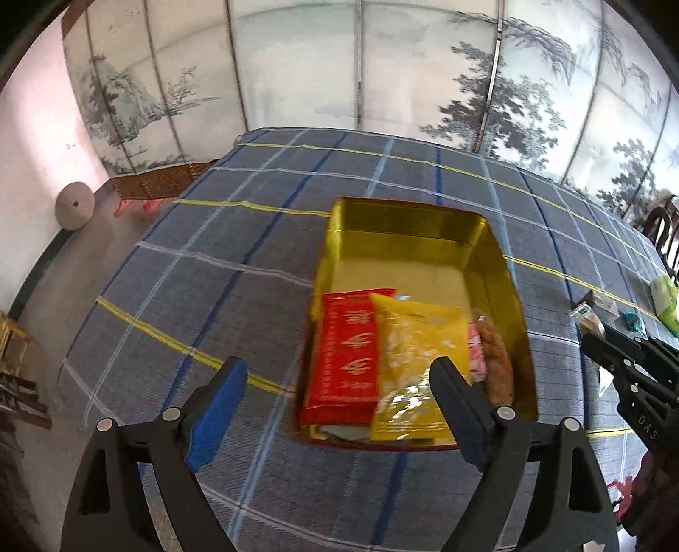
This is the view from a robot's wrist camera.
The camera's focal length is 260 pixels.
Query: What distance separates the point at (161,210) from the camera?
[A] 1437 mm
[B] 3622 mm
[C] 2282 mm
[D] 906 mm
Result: [A]
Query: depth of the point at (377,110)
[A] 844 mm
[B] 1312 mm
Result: [A]
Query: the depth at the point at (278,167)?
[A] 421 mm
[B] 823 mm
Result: [A]
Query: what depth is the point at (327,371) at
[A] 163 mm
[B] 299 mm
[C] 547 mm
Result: [A]
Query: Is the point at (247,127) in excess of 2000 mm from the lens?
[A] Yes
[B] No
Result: [B]
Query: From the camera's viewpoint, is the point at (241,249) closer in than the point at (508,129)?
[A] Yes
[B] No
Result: [A]
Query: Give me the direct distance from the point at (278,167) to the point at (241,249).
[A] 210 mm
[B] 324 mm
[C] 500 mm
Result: [A]
